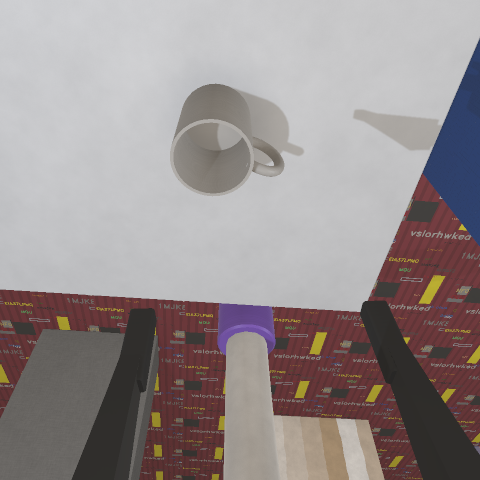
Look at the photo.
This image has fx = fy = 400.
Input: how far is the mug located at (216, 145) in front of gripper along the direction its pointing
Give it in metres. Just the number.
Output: 0.313
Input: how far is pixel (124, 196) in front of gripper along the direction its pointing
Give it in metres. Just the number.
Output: 0.321
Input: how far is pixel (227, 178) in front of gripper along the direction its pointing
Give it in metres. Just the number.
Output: 0.246
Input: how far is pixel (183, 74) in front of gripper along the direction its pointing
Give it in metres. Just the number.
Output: 0.318
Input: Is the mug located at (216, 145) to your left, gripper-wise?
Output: yes
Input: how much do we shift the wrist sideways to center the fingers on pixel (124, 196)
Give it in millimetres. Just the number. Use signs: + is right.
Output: -127
